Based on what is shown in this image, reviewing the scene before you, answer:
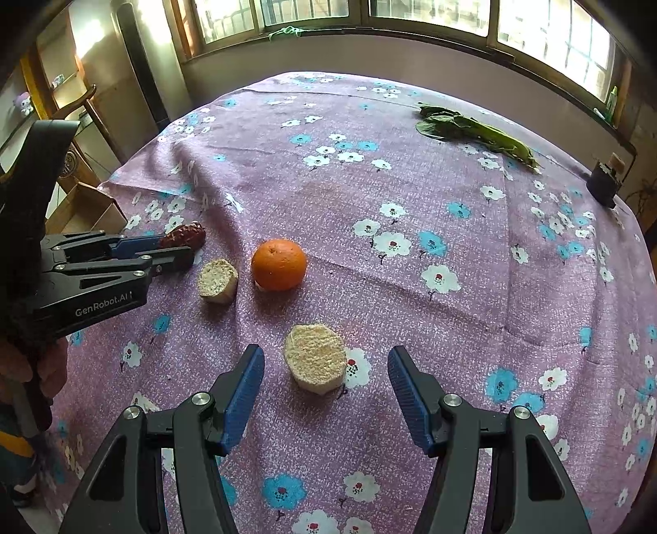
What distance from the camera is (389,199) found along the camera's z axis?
200 millimetres

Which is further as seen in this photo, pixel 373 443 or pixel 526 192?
pixel 526 192

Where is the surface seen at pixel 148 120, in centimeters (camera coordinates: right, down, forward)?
(-131.5, -121.2, 122.9)

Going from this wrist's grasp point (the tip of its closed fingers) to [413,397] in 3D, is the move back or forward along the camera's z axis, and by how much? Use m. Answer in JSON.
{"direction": "back", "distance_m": 0.048}

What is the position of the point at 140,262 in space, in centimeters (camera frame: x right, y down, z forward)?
(-11.4, -1.3, 12.6)

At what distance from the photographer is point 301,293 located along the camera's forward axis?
0.530ft

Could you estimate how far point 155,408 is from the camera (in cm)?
12.3

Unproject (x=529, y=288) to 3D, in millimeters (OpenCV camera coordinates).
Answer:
(158, 4, 147)

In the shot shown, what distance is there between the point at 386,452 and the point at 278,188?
0.734ft

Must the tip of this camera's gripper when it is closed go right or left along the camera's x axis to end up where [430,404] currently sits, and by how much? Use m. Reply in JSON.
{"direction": "right", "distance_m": 0.035}

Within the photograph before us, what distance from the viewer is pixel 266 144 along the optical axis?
0.884 ft

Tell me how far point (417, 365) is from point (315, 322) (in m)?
0.065

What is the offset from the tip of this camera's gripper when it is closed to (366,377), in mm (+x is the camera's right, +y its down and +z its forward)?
(22, 16, 3)

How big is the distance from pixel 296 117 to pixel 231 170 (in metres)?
0.146

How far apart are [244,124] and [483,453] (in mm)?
458

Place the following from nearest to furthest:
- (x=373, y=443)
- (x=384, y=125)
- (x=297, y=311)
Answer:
(x=373, y=443) < (x=297, y=311) < (x=384, y=125)

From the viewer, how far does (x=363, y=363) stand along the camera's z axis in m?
0.136

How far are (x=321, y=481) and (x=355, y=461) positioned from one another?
2.2 cm

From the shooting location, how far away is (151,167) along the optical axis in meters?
0.285

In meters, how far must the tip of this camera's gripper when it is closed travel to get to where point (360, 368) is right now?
0.023

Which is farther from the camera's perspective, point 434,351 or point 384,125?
point 384,125

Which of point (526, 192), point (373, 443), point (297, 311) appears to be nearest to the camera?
point (373, 443)

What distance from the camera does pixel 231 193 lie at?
208mm

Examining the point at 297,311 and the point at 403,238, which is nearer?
the point at 297,311

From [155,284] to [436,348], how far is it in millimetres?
215

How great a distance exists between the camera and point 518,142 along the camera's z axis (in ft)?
0.721

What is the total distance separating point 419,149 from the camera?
24.2 cm
